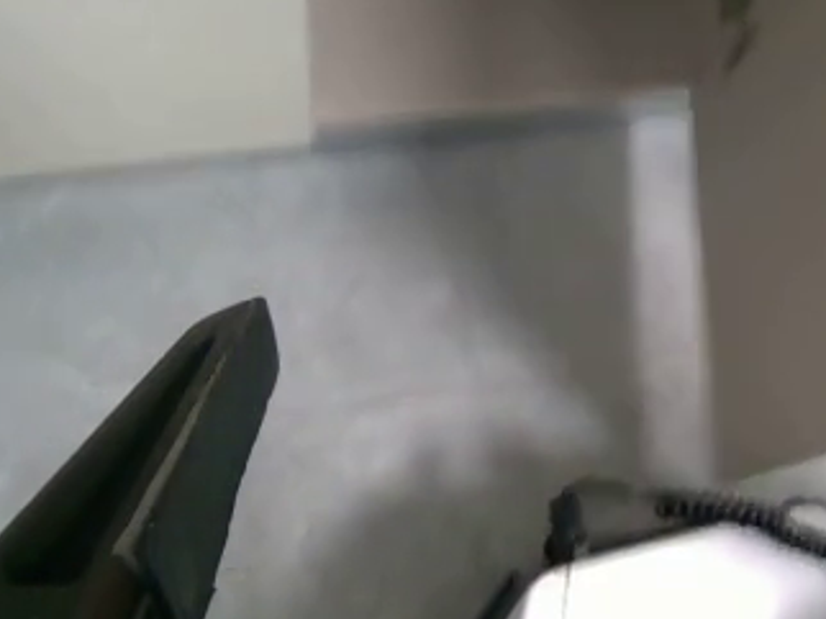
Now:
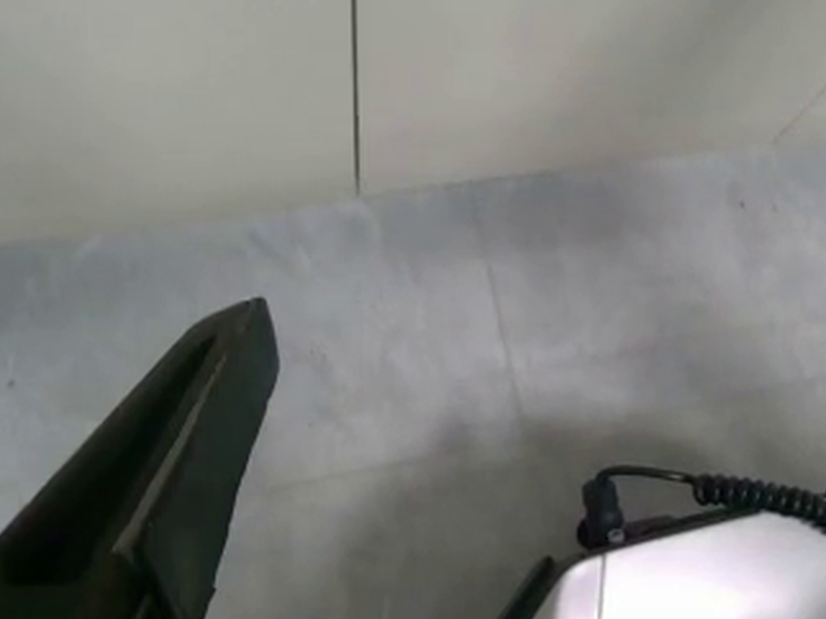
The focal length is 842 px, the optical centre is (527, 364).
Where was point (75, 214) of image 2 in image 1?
[45, 155]
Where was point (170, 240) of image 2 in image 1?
[137, 196]
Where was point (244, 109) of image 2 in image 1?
[207, 44]
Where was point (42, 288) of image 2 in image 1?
[11, 240]
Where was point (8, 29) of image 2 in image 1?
out of view
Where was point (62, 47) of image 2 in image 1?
out of view
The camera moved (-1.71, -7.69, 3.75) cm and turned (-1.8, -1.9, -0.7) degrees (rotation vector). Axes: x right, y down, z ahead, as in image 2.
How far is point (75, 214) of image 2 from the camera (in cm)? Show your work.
Match in image 1: (45, 155)
Lens distortion: small
With the camera's turn undone = (45, 155) rotated by (1.8, 1.9, 0.7) degrees = (80, 125)
Shift in y = 125 - 214 = -89 px
Pixels from centre = 125 - 364 = -239 px
Depth = (focal length * move down - pixels from centre * move ahead) / shift = (842 * (-7.69) - (-239) * 3.75) / (-89) = (-6474.98 - (-896.25)) / (-89) = -5578.73 / (-89) = 62.7 cm
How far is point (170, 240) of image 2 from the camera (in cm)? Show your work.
Match in image 1: (137, 196)
Lens distortion: small
With the camera's turn undone = (137, 196) rotated by (1.8, 1.9, 0.7) degrees = (170, 166)
Shift in y = 166 - 240 = -74 px
Pixels from centre = 166 - 364 = -198 px
Depth = (focal length * move down - pixels from centre * move ahead) / shift = (842 * (-7.69) - (-198) * 3.75) / (-74) = (-6474.98 - (-742.5)) / (-74) = -5732.48 / (-74) = 77.5 cm
